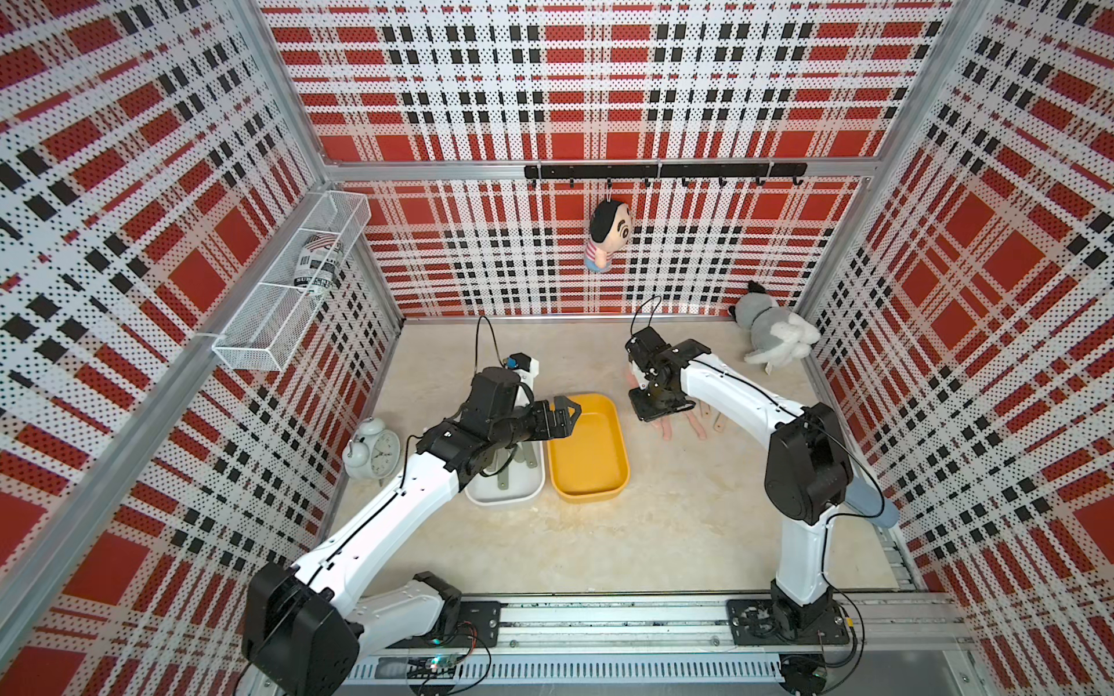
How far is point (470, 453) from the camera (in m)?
0.542
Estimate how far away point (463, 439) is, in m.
0.559
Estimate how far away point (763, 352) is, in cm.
105.0
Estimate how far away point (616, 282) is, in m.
1.217
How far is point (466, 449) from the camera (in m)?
0.544
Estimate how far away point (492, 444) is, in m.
0.583
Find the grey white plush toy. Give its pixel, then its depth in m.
(780, 336), 1.039 m
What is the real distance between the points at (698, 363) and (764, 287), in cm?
67.8
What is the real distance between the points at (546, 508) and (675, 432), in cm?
34.4
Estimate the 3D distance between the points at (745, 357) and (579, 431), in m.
0.463
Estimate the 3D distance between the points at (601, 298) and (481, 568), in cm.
78.2
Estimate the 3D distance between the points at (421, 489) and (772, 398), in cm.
45.6
